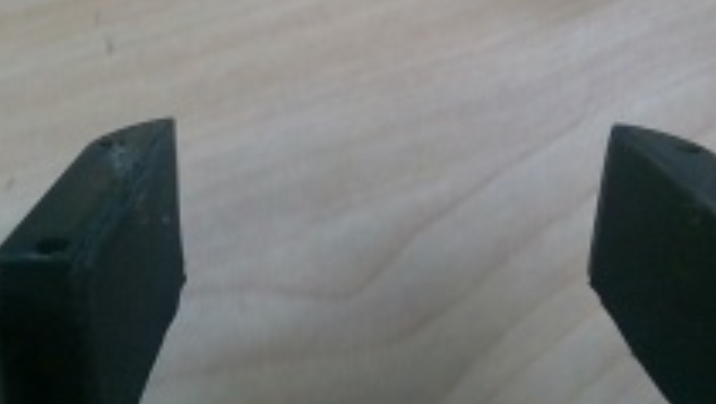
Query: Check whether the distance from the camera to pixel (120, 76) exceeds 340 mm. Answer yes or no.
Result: no
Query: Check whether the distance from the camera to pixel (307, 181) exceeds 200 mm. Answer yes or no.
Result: no
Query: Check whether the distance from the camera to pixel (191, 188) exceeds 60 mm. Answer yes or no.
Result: yes
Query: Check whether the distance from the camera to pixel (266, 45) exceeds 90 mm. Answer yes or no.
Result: yes
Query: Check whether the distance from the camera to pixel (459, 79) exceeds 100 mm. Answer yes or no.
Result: yes
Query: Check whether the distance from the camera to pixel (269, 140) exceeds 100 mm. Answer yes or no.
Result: yes
